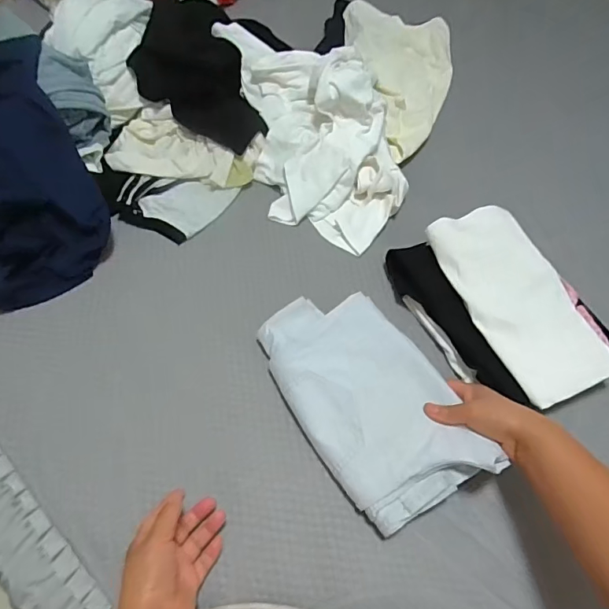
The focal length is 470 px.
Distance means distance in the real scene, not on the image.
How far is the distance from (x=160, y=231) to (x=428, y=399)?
17.74 inches

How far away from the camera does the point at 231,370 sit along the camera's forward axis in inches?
23.66

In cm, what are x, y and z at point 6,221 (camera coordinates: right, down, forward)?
(-40.0, -11.1, 62.5)

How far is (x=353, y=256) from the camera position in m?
0.705

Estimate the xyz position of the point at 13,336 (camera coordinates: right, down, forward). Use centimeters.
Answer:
(-37.0, 4.1, 59.2)

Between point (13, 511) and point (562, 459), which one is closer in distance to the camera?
point (562, 459)

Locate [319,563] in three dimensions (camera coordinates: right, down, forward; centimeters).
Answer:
(1.7, 27.9, 50.2)

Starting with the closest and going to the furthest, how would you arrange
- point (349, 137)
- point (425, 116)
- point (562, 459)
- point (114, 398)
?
point (562, 459)
point (114, 398)
point (349, 137)
point (425, 116)

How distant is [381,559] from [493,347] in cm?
28.8

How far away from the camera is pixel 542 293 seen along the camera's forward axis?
0.621m

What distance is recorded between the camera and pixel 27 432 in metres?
0.531

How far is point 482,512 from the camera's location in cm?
52.4

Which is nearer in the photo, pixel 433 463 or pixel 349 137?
pixel 433 463

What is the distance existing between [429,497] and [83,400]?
41.6 centimetres

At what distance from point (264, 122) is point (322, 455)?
52.5cm

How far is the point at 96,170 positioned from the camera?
70.4 centimetres

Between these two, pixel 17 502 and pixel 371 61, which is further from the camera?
pixel 371 61

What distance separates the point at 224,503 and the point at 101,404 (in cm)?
19.1

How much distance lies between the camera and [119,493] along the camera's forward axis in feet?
1.691

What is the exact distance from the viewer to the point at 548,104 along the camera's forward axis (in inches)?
45.98

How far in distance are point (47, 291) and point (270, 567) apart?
1.477 feet

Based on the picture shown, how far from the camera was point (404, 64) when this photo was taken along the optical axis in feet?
3.033

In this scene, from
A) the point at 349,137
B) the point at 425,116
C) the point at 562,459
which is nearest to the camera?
the point at 562,459
